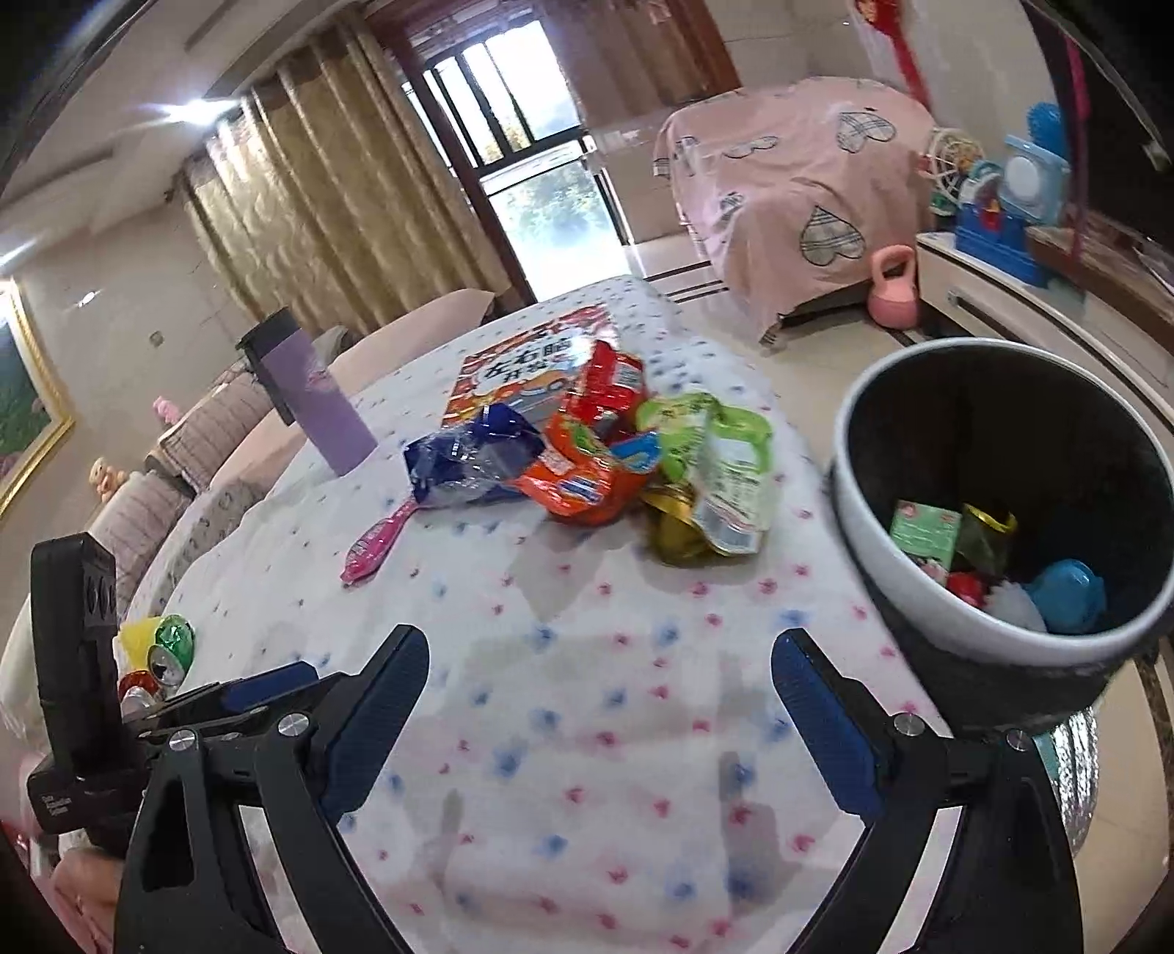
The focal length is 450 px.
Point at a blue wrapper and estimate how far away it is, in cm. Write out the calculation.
Position in the image: (462, 461)
Edge pixels: (456, 424), (495, 501)
Span in pixels = sqrt((495 - 456)^2 + (501 - 424)^2) = 86 px
Actual span: about 5.6 cm
Depth = focal length * actual span / span in pixels = 450 * 5.6 / 86 = 29.3 cm
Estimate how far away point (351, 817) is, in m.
0.16
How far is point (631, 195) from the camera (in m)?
2.86
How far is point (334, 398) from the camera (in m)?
0.41
